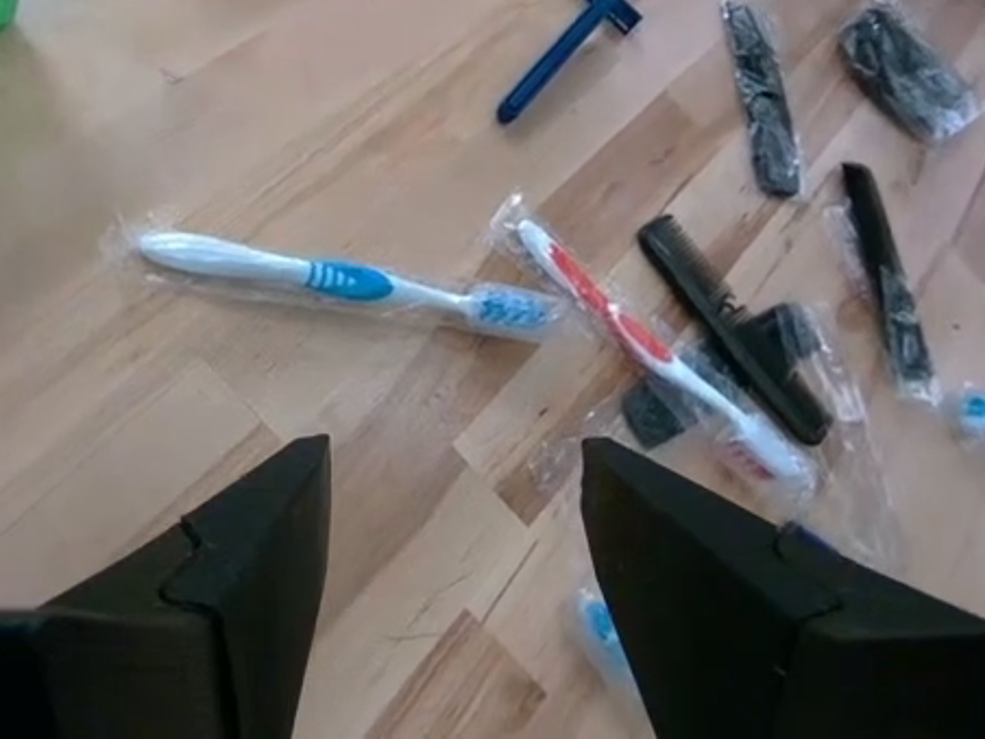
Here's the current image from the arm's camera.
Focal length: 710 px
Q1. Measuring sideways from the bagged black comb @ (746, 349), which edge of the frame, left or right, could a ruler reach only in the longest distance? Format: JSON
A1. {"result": "left"}

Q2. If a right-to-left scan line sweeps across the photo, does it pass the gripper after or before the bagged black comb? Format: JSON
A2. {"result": "after"}

